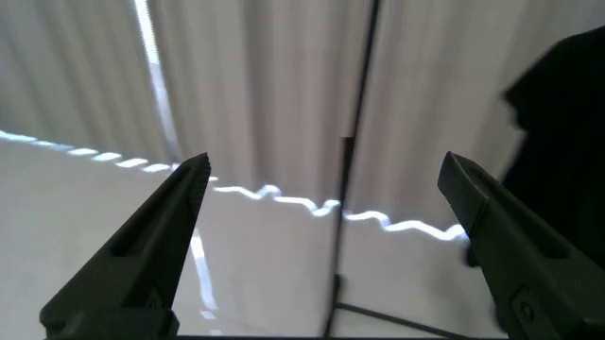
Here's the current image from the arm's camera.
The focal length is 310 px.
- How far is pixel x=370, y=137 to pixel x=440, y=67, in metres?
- About 0.348 m, straight-line.
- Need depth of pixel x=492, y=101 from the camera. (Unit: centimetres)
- Somewhere near 101.1 cm.
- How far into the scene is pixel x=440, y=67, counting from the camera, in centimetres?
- About 101.5 cm from the camera.
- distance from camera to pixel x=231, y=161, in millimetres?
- About 1479 mm from the camera.
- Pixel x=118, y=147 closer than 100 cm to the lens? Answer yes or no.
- no
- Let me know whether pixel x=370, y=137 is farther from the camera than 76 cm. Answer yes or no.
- yes
